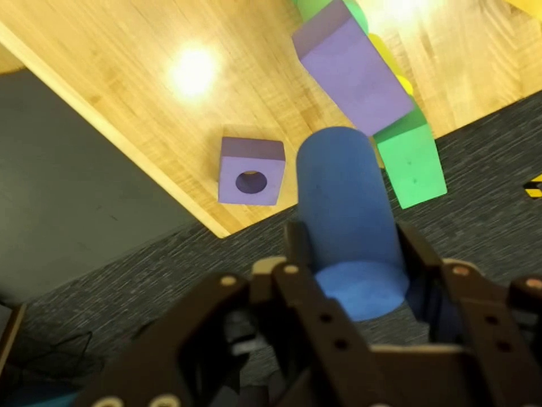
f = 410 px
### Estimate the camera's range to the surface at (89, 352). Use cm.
290.7 cm

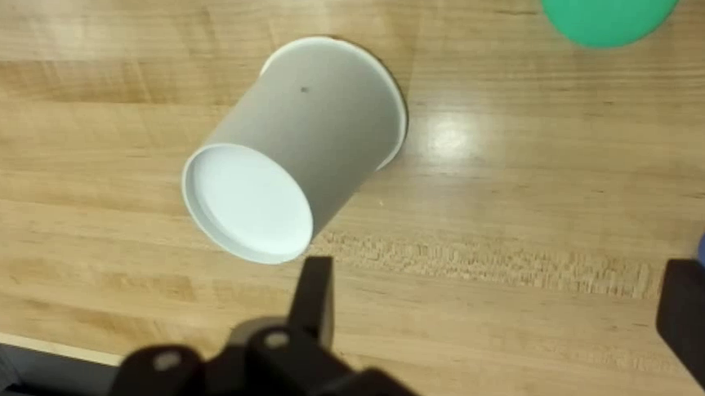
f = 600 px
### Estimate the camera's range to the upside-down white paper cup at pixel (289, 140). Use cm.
23.1 cm

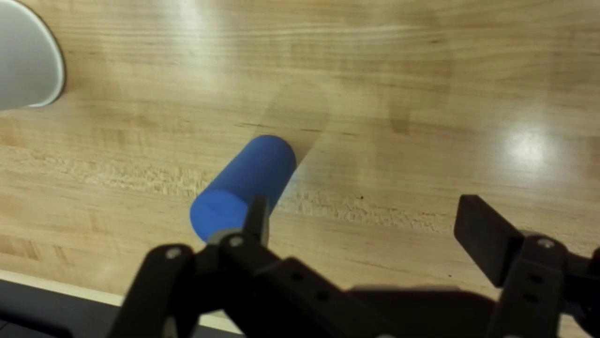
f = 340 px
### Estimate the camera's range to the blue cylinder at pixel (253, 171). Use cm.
18.4 cm

